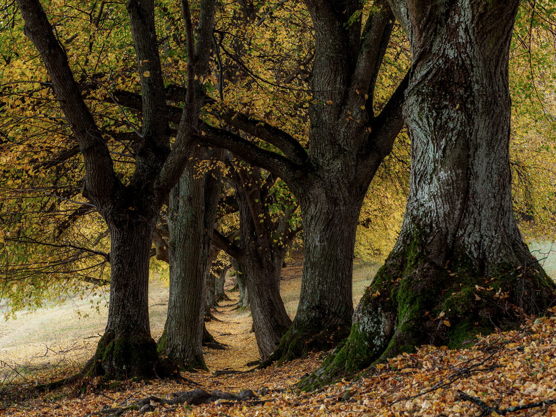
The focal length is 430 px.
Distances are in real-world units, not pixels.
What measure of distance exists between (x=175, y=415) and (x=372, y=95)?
654 cm

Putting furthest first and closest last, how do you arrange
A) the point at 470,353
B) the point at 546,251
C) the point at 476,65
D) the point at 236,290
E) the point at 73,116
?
the point at 236,290 → the point at 546,251 → the point at 73,116 → the point at 476,65 → the point at 470,353

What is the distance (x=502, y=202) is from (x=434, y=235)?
79 cm

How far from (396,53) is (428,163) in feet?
24.8

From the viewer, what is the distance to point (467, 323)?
418 centimetres

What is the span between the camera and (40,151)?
24.3 ft

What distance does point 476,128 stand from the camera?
474cm

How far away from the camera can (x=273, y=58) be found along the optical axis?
11.1 m

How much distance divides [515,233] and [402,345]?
1.76 metres

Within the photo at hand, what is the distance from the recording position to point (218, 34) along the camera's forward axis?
10.9 metres

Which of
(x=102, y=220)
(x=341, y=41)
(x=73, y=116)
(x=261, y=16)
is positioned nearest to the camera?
(x=73, y=116)

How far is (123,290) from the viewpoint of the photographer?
6.97 m

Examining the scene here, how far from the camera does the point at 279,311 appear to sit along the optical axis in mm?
11766

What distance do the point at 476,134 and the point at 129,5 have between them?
19.9 ft

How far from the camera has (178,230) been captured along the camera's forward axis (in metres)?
10.2

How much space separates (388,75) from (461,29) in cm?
636

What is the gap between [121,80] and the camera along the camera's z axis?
8596mm

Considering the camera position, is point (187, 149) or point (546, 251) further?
point (546, 251)

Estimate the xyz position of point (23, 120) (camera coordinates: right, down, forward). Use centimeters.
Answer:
(-434, -150, 732)

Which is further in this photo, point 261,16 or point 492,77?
point 261,16

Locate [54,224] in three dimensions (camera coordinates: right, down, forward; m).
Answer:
(-5.98, 0.42, 11.50)

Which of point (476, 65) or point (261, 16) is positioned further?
point (261, 16)

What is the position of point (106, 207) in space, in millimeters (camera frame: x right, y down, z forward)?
(-2775, -10, 6952)
